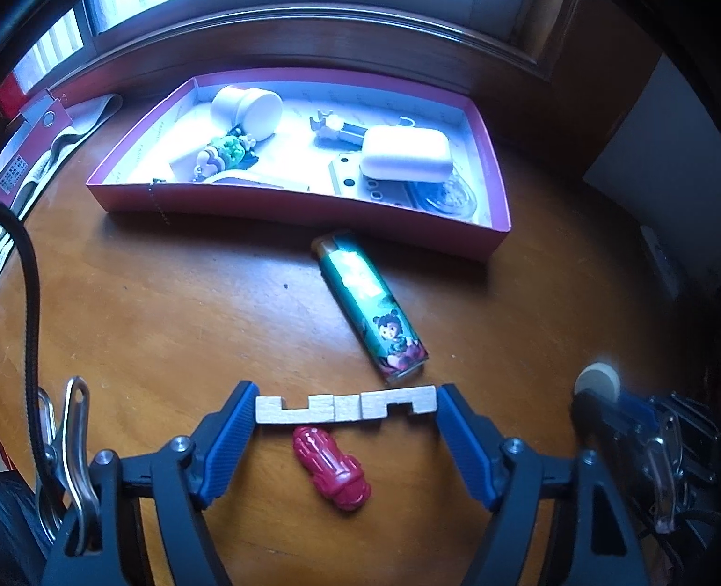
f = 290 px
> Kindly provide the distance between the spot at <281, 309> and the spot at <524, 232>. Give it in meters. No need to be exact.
0.17 m.
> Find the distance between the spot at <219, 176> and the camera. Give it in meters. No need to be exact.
0.15 m.
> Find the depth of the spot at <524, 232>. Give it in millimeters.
181 mm.
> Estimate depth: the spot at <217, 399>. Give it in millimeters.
113 mm.
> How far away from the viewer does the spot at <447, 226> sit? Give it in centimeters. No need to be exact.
13 cm.
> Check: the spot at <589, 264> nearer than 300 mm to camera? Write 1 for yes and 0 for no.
1
